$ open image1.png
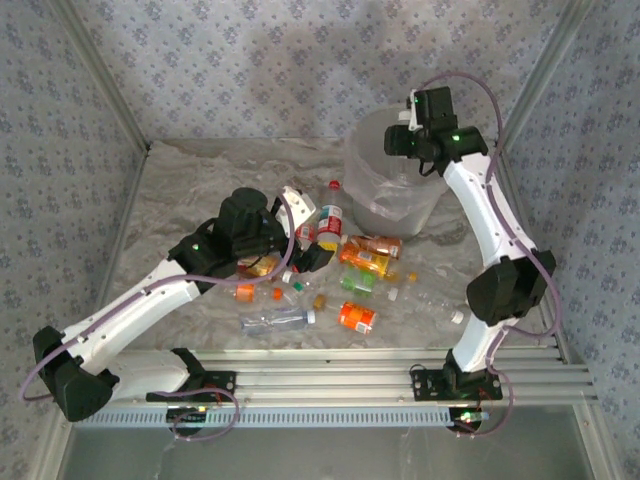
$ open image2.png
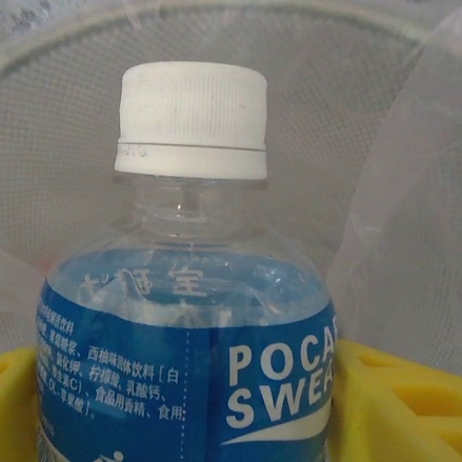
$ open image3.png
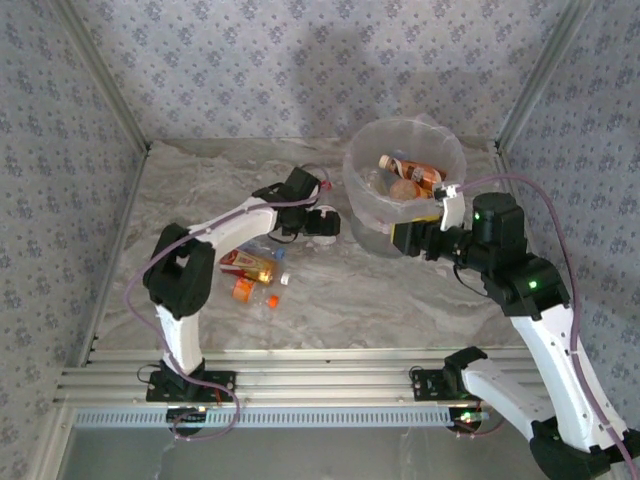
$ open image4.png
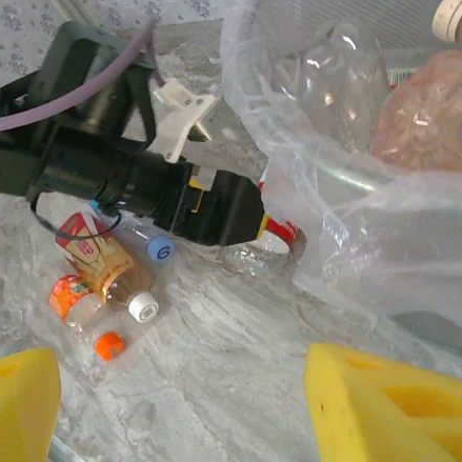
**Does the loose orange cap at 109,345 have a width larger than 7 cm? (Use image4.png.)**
No

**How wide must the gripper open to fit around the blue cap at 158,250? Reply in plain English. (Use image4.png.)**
The blue cap at 158,250: about 3.2 cm.

